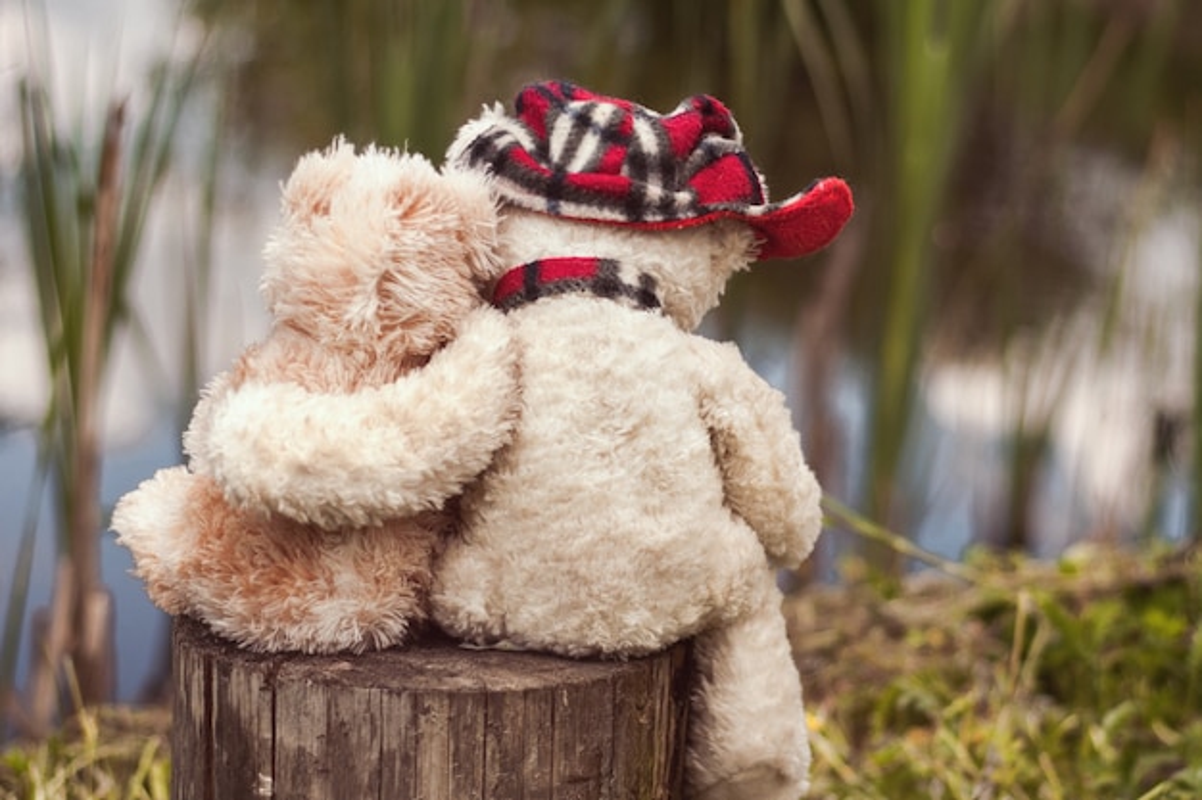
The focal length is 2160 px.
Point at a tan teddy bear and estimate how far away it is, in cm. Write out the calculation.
Pixel: (363, 344)
Edge pixels: (244, 643), (436, 171)
Size in the image = √((436 − 244)² + (643 − 171)²) = 510 px
Actual size ≈ 22.6 cm
Depth = focal length × actual size / size in the image = 2160 × 22.6 / 510 = 95.7 cm
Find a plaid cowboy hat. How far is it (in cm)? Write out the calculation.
Pixel: (644, 169)
Edge pixels: (467, 127), (851, 211)
Size in the image = √((851 − 467)² + (211 − 127)²) = 393 px
Actual size ≈ 18.0 cm
Depth = focal length × actual size / size in the image = 2160 × 18.0 / 393 = 98.9 cm
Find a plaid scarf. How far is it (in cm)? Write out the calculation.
Pixel: (573, 282)
Edge pixels: (498, 281), (655, 286)
Size in the image = √((655 − 498)² + (286 − 281)²) = 157 px
Actual size ≈ 7.1 cm
Depth = focal length × actual size / size in the image = 2160 × 7.1 / 157 = 97.7 cm
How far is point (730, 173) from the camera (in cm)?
99.5
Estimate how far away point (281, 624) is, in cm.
95.7
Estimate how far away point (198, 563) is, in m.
0.964
